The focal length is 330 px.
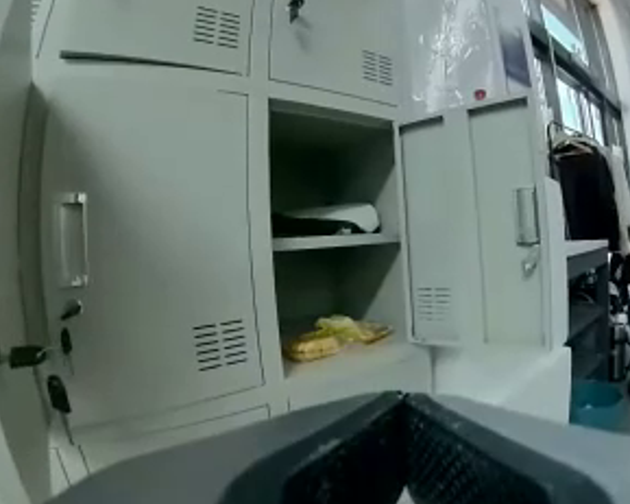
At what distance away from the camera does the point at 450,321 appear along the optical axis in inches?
20.80

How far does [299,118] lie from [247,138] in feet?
0.49

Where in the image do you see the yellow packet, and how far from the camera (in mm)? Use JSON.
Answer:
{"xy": [336, 328], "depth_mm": 645}

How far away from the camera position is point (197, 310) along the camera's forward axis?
428 millimetres

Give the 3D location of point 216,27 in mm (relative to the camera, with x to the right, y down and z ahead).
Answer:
(-158, -321, 429)

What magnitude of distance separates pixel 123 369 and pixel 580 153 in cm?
226.7

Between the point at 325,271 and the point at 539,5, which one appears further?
the point at 539,5

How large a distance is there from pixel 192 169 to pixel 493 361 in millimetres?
670

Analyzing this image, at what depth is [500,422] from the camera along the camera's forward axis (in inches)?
3.06

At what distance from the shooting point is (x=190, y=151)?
0.42m

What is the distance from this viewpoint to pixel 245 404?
0.45 m

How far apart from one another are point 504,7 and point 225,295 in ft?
6.94

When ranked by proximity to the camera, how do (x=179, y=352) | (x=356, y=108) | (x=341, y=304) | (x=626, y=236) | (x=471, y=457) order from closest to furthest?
(x=471, y=457)
(x=179, y=352)
(x=356, y=108)
(x=341, y=304)
(x=626, y=236)

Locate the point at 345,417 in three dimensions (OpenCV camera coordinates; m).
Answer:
(0.007, 0.049, 0.093)

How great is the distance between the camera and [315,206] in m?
0.93

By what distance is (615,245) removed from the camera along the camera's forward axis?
147.4 centimetres

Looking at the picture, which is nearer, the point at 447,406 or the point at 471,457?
the point at 471,457

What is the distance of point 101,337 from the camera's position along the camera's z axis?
1.230 feet
